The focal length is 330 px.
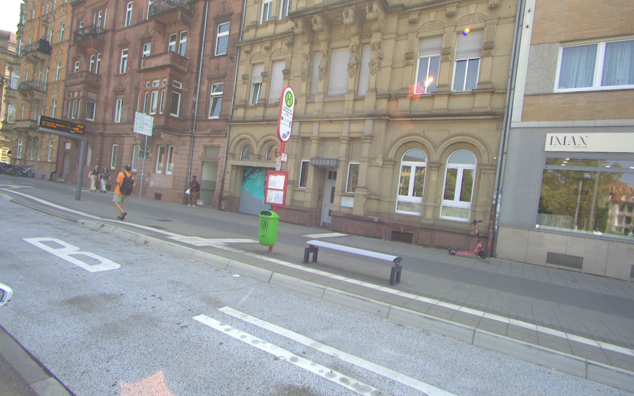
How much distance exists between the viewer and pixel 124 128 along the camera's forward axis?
79.3 feet

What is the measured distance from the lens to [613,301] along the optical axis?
259 inches

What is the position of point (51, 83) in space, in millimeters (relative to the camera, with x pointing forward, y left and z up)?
(30895, 25342, 11283)

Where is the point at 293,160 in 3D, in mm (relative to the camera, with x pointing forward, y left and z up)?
(15294, 1185, 2113)

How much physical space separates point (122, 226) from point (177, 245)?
2.66 meters

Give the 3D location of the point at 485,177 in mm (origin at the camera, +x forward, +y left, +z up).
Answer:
(11471, -5885, 1009)

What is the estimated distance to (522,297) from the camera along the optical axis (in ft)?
20.1

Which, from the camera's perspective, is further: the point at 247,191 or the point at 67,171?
the point at 67,171

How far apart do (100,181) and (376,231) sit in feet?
63.4

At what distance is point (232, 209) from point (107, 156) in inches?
554

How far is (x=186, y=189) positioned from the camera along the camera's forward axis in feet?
65.1

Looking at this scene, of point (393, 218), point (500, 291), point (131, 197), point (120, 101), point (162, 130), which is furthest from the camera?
point (120, 101)

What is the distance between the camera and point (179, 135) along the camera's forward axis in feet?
65.9

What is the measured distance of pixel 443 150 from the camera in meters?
12.3

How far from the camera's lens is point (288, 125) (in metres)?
7.27

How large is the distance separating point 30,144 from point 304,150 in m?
33.1

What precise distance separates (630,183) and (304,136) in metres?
14.1

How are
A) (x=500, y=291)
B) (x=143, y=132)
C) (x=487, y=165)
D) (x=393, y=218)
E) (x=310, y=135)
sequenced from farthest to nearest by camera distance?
(x=143, y=132), (x=310, y=135), (x=393, y=218), (x=487, y=165), (x=500, y=291)

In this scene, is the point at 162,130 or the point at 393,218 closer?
the point at 393,218

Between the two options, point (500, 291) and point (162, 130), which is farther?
point (162, 130)

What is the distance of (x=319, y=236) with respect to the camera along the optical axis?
39.5ft

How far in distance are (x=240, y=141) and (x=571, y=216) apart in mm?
19481

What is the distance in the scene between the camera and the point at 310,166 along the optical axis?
14.9 metres
